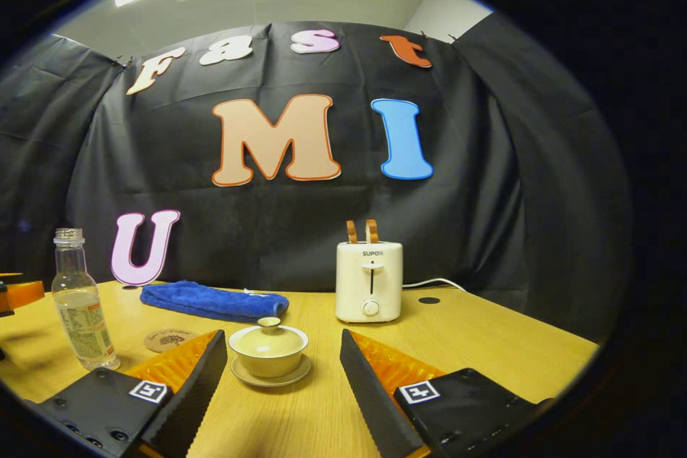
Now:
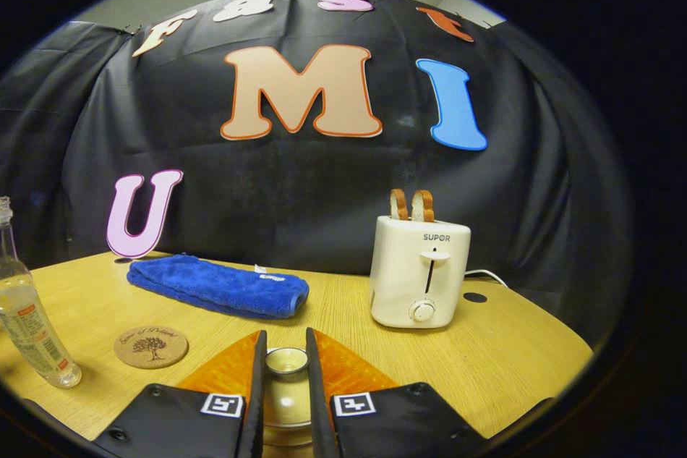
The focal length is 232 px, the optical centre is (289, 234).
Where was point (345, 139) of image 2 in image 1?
[311, 182]
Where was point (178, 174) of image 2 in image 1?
[176, 213]
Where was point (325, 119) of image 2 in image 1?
[294, 167]
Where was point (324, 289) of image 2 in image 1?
[301, 302]
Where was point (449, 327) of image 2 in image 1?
[399, 320]
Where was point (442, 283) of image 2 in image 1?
[383, 286]
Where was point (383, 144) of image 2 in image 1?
[343, 182]
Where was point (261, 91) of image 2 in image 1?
[243, 143]
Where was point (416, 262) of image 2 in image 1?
[361, 272]
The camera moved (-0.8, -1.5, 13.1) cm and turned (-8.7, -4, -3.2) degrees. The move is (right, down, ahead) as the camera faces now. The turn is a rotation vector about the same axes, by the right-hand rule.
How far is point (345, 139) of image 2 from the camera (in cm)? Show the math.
Same point in image 1: (311, 182)
Lens distortion: too large to triangulate
Depth: about 48.1 cm
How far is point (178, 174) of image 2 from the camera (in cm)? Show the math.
Same point in image 1: (176, 213)
Lens distortion: too large to triangulate
Depth: about 58.1 cm
